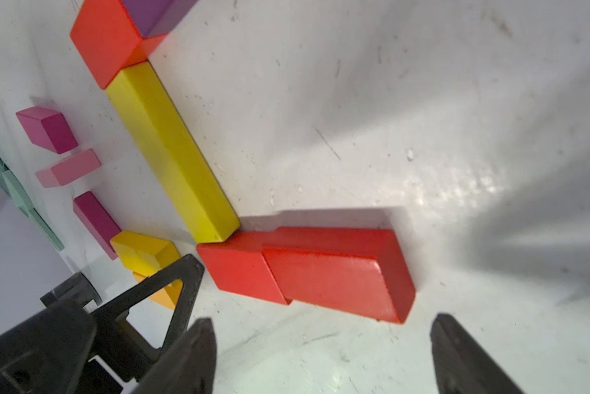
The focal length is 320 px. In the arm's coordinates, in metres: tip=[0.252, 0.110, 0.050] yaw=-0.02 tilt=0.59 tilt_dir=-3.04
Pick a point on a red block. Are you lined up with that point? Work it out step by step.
Red block: pixel (340, 269)
Spot straight below the gripper: (361, 274)
Gap right in the picture: about -0.008 m
Gap up in the picture: about -0.004 m
Picture right, in the arm's axes = (cos(yaw), sin(yaw)) = (cos(-0.02), sin(-0.02)) = (1.000, -0.020)
Picture up, in the arm's axes = (-sin(yaw), cos(yaw)) = (0.020, 1.000)
Move = gap right * picture right + gap up * picture up = -0.008 * (1.000, -0.020) + (-0.004) * (0.020, 1.000) = (-0.008, -0.004) m
New position = tip + move = (0.252, 0.110) + (-0.008, -0.004) = (0.244, 0.106) m
Distance to move = sqrt((-0.008)^2 + (-0.004)^2) = 0.009 m
Lined up (within 0.02 m)? 0.009 < 0.02, so yes
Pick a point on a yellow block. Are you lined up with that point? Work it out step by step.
Yellow block: pixel (146, 110)
Spot straight below the gripper: (361, 274)
Gap right in the picture: about -0.113 m
Gap up in the picture: about 0.031 m
Picture right, in the arm's axes = (cos(yaw), sin(yaw)) = (cos(-0.02), sin(-0.02)) = (1.000, -0.020)
Picture up, in the arm's axes = (-sin(yaw), cos(yaw)) = (0.020, 1.000)
Move = gap right * picture right + gap up * picture up = -0.113 * (1.000, -0.020) + 0.031 * (0.020, 1.000) = (-0.112, 0.033) m
New position = tip + move = (0.252, 0.110) + (-0.112, 0.033) = (0.140, 0.143) m
Distance to move = sqrt((-0.112)^2 + 0.033^2) = 0.117 m
Lined up (within 0.02 m)? 0.117 >= 0.02, so no
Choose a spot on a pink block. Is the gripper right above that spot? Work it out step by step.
Pink block: pixel (44, 123)
Spot straight below the gripper: (361, 274)
Gap right in the picture: about -0.270 m
Gap up in the picture: about -0.018 m, ignoring height (the point only appears above the landing spot because of the viewpoint)
Picture right, in the arm's axes = (cos(yaw), sin(yaw)) = (cos(-0.02), sin(-0.02)) = (1.000, -0.020)
Picture up, in the arm's axes = (-sin(yaw), cos(yaw)) = (0.020, 1.000)
Move = gap right * picture right + gap up * picture up = -0.270 * (1.000, -0.020) + (-0.018) * (0.020, 1.000) = (-0.270, -0.013) m
New position = tip + move = (0.252, 0.110) + (-0.270, -0.013) = (-0.018, 0.097) m
Distance to move = sqrt((-0.270)^2 + (-0.013)^2) = 0.270 m
Lined up (within 0.02 m)? 0.270 >= 0.02, so no
